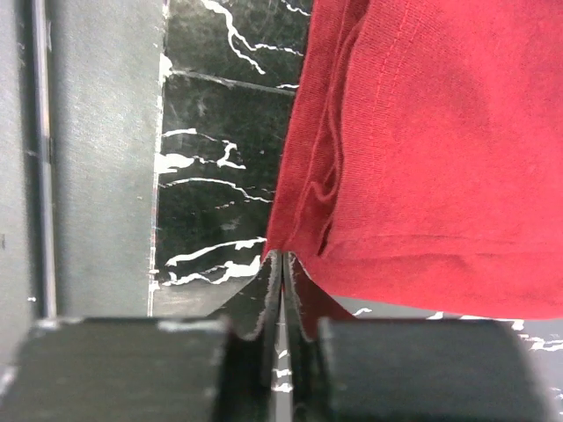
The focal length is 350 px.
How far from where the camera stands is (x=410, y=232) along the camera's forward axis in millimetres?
158

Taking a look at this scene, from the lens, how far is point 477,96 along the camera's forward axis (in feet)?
0.489

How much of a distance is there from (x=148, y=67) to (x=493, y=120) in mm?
149

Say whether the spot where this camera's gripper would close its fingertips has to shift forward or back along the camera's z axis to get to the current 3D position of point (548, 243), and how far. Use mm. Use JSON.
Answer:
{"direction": "forward", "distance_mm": 44}

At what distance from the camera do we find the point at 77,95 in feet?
0.393

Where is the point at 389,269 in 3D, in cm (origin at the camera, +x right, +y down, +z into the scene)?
(5.1, 2.7, 16.9)

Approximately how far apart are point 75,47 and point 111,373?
123 mm

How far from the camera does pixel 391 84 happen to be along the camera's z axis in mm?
131

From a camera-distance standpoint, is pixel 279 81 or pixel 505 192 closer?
pixel 279 81

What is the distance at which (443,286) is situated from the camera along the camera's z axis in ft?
0.604

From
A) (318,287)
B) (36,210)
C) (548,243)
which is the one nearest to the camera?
(318,287)

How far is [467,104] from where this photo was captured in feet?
0.488

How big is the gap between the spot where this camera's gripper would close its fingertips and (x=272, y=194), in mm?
28

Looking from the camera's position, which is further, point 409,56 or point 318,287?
point 409,56

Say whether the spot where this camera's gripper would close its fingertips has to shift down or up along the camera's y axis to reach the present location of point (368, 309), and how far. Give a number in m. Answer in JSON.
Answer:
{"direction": "down", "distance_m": 0.031}

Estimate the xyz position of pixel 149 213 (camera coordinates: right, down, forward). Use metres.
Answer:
(-0.054, -0.001, 0.139)

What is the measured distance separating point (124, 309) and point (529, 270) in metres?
0.217

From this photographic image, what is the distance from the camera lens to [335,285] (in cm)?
16.7

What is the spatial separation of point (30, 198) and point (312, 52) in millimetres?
120

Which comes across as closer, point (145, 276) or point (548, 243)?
point (145, 276)

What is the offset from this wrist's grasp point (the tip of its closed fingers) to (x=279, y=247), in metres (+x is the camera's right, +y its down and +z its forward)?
(-0.001, -0.005, 0.007)

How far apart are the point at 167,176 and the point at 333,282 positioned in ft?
0.294

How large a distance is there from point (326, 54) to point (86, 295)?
0.139 metres

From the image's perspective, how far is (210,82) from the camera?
0.130 metres

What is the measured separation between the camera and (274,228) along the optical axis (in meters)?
0.154

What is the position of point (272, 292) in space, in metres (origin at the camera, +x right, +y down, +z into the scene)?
(-0.004, 0.022, 0.099)

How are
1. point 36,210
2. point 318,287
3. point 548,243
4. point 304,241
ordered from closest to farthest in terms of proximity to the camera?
point 318,287 < point 36,210 < point 304,241 < point 548,243
